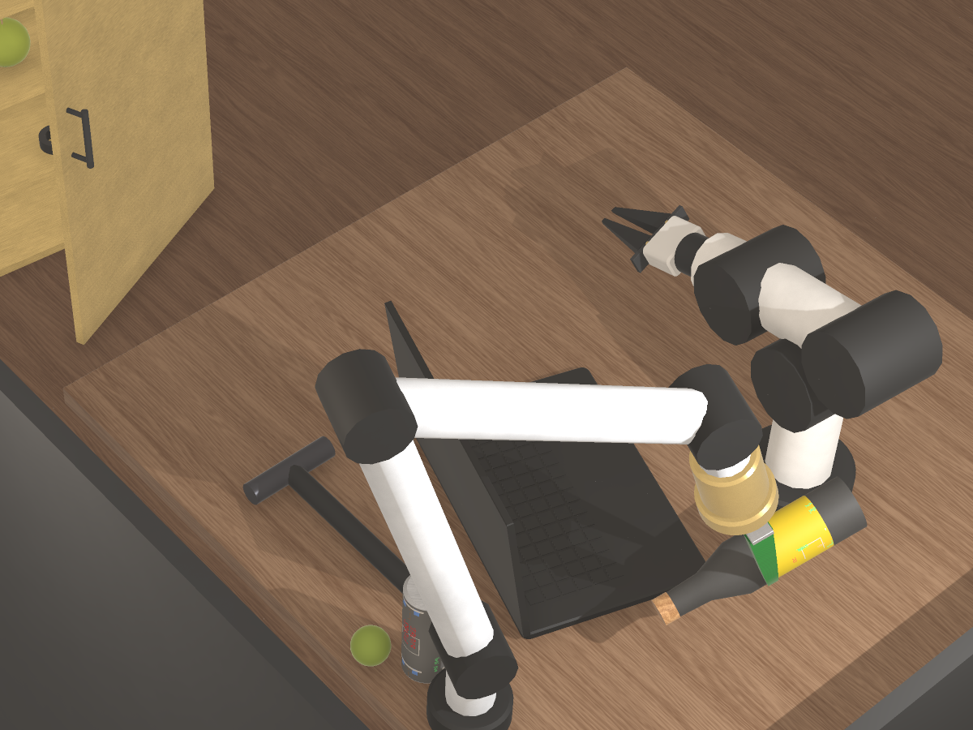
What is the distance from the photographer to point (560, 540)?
102.79 inches

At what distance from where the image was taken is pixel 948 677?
213.1cm

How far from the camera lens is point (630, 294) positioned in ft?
9.478

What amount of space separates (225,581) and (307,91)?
1100mm

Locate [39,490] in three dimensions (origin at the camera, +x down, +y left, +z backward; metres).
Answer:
(0.107, 0.383, -2.048)

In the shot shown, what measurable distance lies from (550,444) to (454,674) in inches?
16.87

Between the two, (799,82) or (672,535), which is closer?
(672,535)

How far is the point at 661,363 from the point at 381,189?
1368 mm

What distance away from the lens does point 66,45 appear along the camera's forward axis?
134.30 inches

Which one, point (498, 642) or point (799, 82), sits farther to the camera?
point (799, 82)

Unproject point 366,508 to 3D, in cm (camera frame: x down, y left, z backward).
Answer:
(15.9, 13.3, -264.8)

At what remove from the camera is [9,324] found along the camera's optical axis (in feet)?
12.607

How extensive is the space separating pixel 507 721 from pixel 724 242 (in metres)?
0.587

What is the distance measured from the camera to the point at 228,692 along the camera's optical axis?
75.82 inches

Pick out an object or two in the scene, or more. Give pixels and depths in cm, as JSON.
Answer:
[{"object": "hammer", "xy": [326, 505], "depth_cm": 261.7}, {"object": "laptop", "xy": [560, 515], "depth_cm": 263.5}]

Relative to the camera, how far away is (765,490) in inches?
91.07

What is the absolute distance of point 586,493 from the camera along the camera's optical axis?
2.659 m

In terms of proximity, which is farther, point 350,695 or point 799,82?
point 799,82
